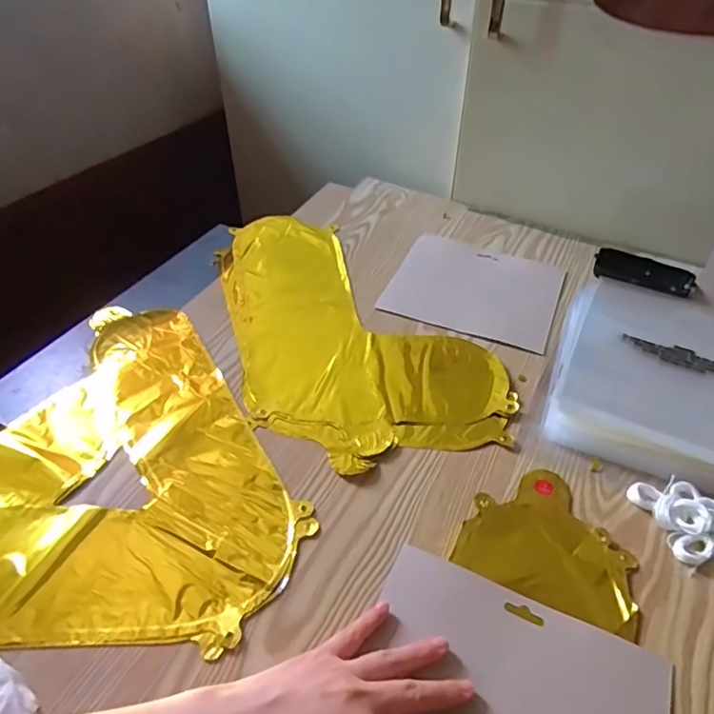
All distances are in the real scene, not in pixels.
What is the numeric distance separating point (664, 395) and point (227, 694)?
1.493ft

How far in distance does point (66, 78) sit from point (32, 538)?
0.941m

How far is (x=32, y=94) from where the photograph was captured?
0.980 m

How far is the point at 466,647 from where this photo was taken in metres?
0.375

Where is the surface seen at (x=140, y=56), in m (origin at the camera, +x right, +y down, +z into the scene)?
(-0.446, -0.619, 1.144)

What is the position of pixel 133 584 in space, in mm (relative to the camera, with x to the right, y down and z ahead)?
(-163, 166, 406)

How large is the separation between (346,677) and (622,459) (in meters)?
0.311

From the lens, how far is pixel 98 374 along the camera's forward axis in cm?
57.9

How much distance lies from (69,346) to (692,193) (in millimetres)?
772

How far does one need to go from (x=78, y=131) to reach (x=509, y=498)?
1087 millimetres

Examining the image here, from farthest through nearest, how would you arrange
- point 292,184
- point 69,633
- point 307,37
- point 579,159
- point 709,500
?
point 292,184 > point 307,37 > point 579,159 > point 709,500 > point 69,633

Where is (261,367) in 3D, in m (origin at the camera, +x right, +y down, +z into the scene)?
(-0.100, 0.011, 0.577)

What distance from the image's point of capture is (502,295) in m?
0.677

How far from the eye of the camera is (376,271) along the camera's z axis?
70.3 cm

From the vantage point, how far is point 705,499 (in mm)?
450

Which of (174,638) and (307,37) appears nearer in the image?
(174,638)

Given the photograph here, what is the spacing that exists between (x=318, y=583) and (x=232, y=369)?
9.74 inches

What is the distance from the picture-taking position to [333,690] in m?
0.321

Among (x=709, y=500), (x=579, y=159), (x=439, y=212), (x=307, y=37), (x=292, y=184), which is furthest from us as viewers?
(x=292, y=184)

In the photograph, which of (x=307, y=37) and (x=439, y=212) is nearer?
(x=439, y=212)

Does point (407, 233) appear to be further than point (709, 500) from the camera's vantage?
Yes

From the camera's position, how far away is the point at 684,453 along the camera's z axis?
49.6 cm

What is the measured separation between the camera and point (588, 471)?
486 mm
